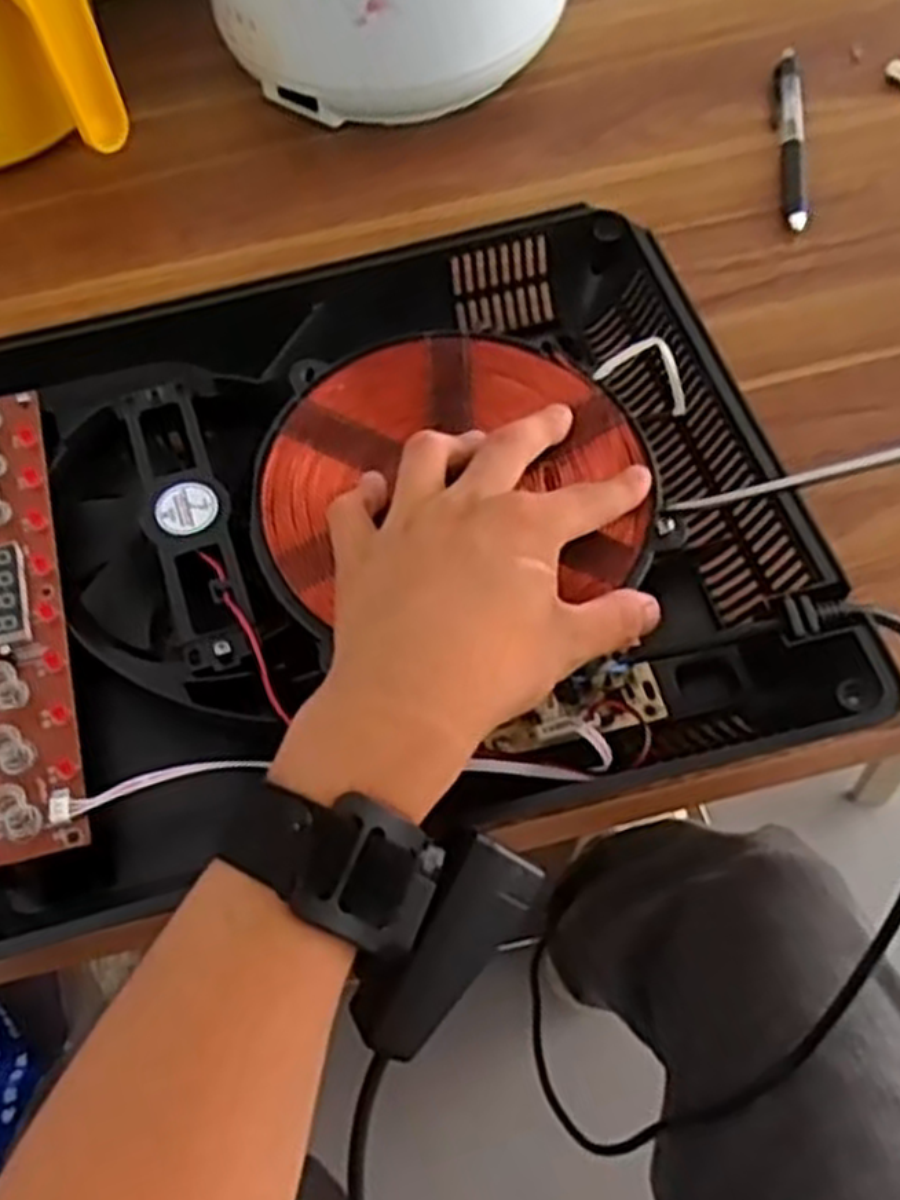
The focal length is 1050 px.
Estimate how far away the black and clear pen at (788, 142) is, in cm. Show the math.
Edges: (786, 51), (795, 234)
Real size across the view ≈ 10.0 cm
Apparent size = √((795 − 786)² + (234 − 51)²) = 183 px
Depth = focal length × real size ÷ apparent size = 1050 × 10.0 ÷ 183 = 57.4 cm
